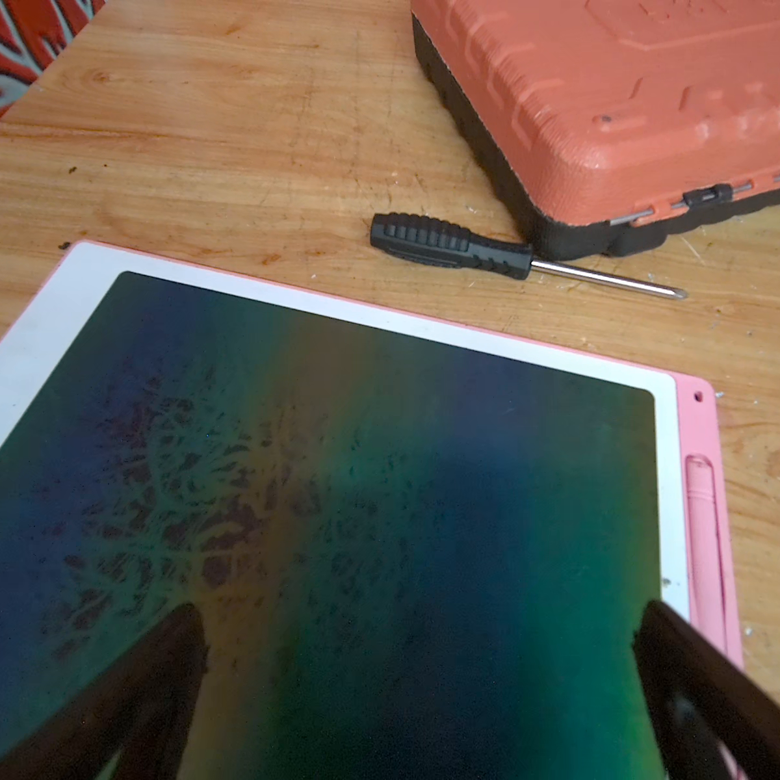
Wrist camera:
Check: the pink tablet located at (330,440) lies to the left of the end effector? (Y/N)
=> Y
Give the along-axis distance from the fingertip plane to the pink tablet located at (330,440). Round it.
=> 7 centimetres
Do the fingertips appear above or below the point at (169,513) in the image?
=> below
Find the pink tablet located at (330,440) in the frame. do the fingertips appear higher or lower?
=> lower
